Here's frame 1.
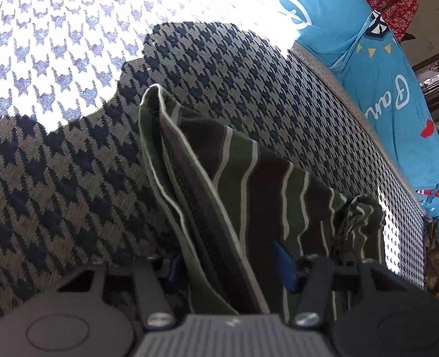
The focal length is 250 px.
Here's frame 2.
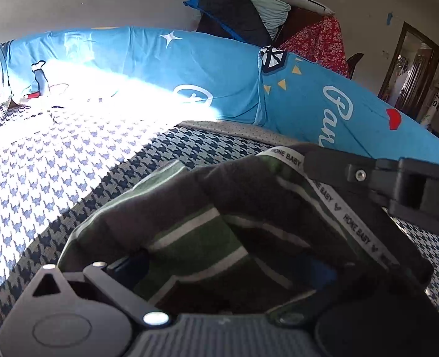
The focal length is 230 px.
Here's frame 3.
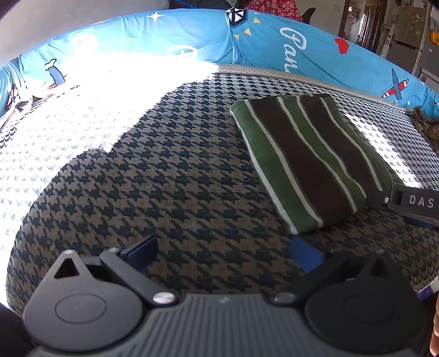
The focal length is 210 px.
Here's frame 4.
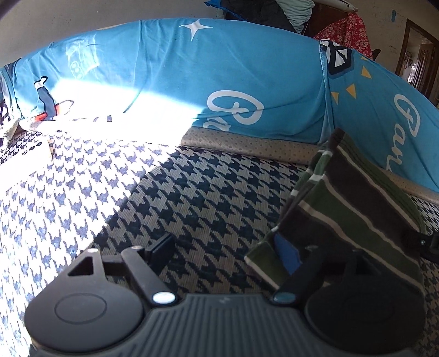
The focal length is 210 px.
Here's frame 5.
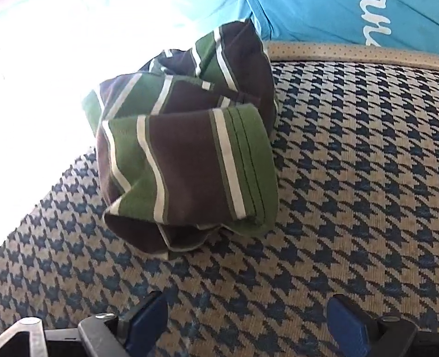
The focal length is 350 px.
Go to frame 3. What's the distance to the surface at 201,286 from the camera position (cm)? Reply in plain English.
The camera depth at the surface at 201,286 is 14.4 centimetres.
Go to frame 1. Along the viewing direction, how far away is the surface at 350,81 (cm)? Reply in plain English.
The picture puts the surface at 350,81 at a depth of 41.9 centimetres.
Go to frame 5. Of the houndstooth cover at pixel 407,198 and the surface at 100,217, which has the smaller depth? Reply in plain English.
Comparing the houndstooth cover at pixel 407,198 with the surface at 100,217, the nearer to the camera is the houndstooth cover at pixel 407,198.
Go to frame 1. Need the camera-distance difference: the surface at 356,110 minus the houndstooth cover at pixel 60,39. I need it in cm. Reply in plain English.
The front-to-back separation from the houndstooth cover at pixel 60,39 back to the surface at 356,110 is 29.7 centimetres.
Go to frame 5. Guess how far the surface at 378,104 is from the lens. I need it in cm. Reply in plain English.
The camera is separated from the surface at 378,104 by 31.6 centimetres.
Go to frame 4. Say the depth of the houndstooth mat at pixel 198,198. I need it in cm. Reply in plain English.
The z-distance from the camera to the houndstooth mat at pixel 198,198 is 19.8 centimetres.
